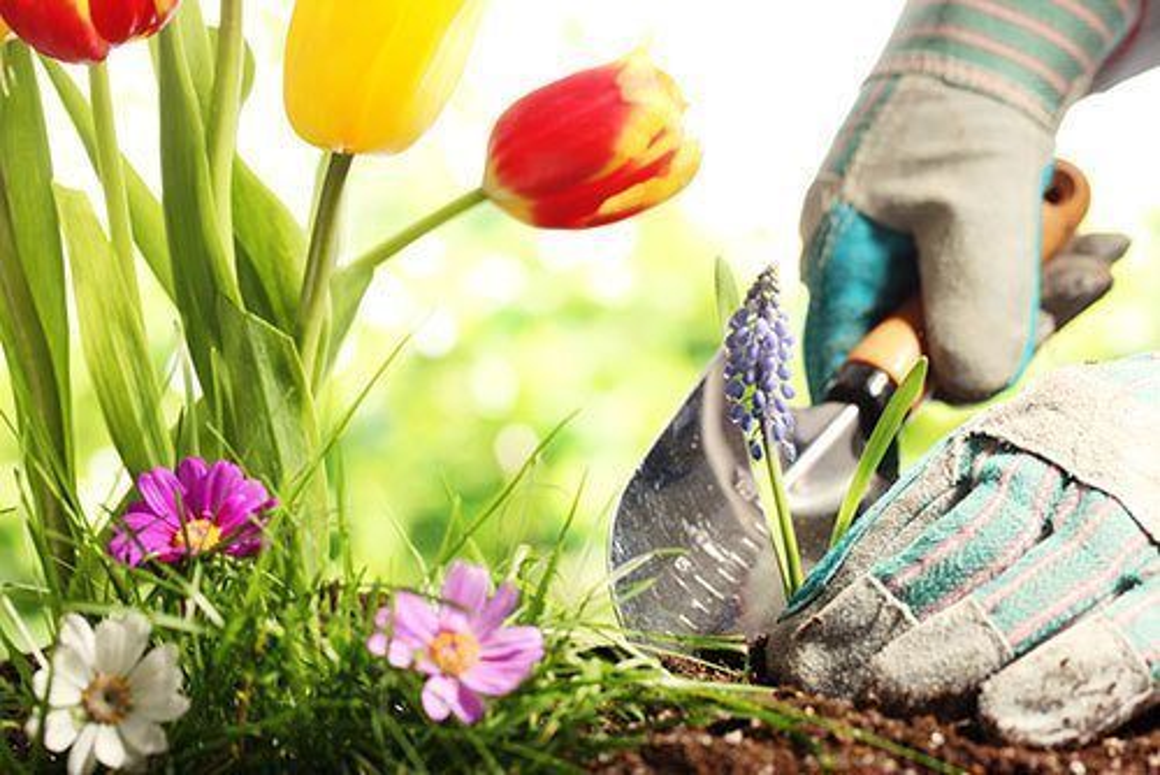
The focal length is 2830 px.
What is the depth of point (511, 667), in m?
0.890
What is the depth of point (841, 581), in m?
1.015
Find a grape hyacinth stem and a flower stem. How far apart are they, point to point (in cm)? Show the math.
Grape hyacinth stem: pixel (766, 404), depth ≈ 107.2 cm
Flower stem: pixel (321, 263), depth ≈ 100.8 cm
Difference in the image plane ≈ 17.0 cm
Depth difference = 107.2 - 100.8 = 6.4 cm
Straight-line distance = √(difference in the image plane² + depth difference²) = √(17.0² + 6.4²) = 18.2 cm
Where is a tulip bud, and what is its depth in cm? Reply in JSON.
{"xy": [592, 147], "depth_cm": 96.8}
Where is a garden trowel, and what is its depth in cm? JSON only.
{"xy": [718, 493], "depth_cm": 113.8}
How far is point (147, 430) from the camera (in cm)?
104.0
